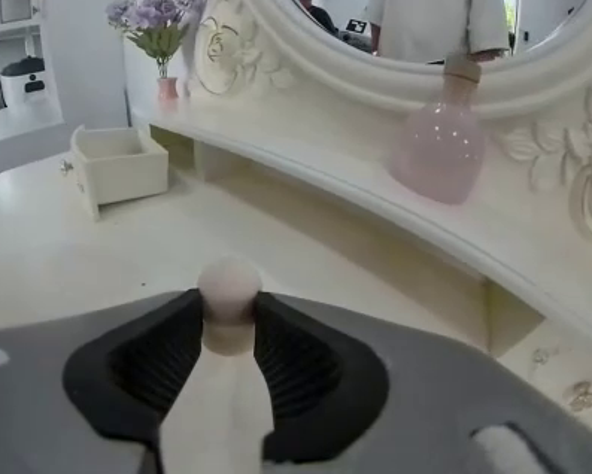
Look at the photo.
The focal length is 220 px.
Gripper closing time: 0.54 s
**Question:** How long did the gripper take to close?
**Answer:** The gripper took 0.54 s to close.

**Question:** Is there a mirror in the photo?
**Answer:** Yes, there is.

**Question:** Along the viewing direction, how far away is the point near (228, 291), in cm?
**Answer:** 11.3

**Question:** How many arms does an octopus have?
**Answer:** Eight

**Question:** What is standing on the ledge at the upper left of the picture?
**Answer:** A vase of purple flowers

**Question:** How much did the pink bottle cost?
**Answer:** Can't tell from the photo.

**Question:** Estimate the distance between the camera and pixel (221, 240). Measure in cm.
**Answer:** 22.9

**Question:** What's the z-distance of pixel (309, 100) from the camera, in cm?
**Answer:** 25.5

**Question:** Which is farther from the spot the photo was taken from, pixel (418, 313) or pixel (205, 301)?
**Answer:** pixel (418, 313)

